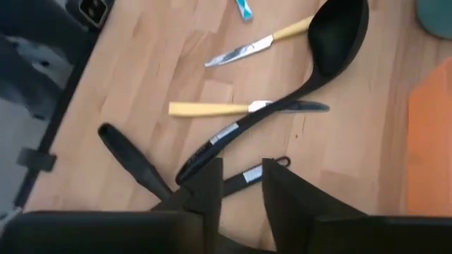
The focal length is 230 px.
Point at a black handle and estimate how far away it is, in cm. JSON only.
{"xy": [126, 152], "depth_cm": 29.8}
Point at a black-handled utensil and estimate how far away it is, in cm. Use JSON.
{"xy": [337, 27], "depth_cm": 27.9}
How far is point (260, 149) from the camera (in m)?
0.299
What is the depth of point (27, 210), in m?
0.318
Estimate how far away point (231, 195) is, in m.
0.288
